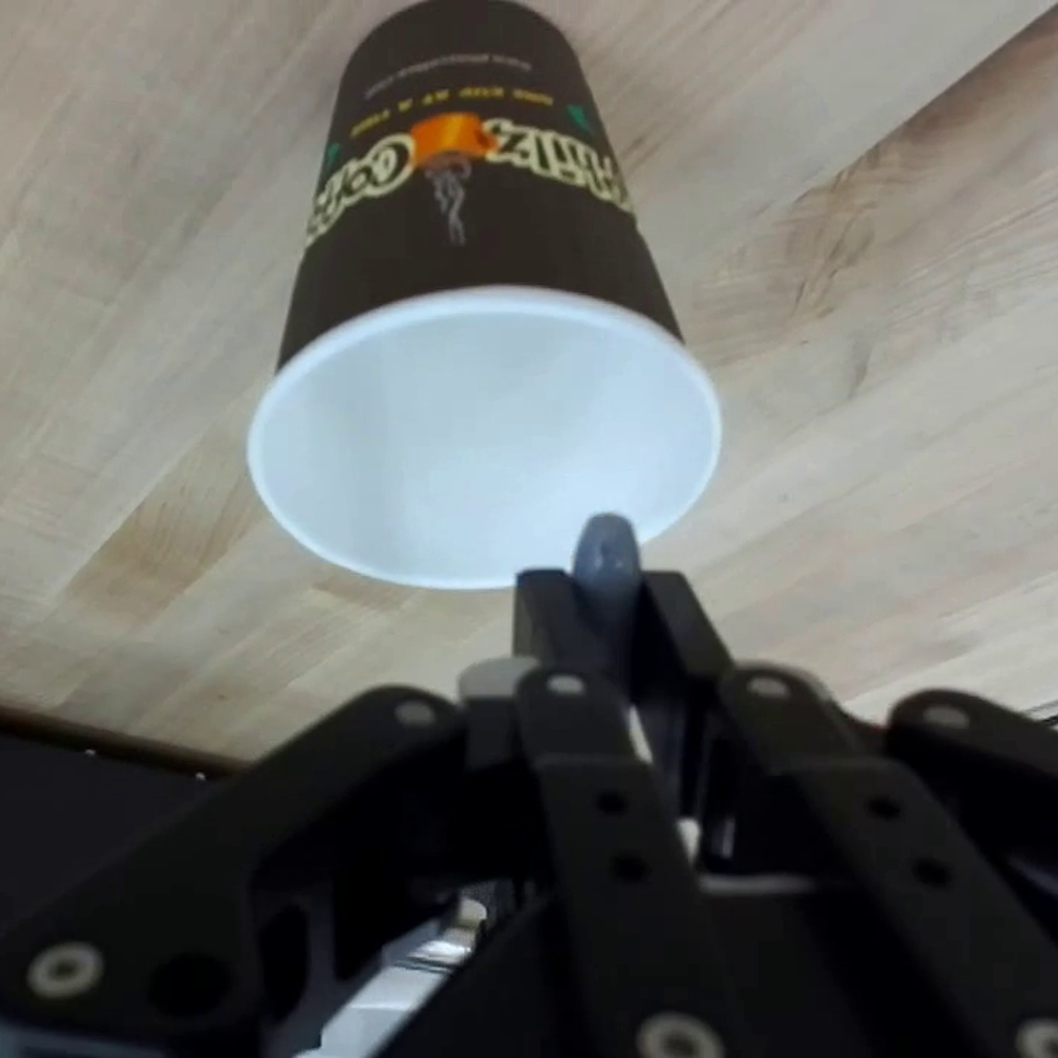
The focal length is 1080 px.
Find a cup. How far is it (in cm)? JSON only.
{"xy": [435, 423], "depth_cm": 24.2}
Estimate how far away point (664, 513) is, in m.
0.218
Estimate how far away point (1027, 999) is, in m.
0.073
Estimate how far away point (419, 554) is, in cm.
23.4
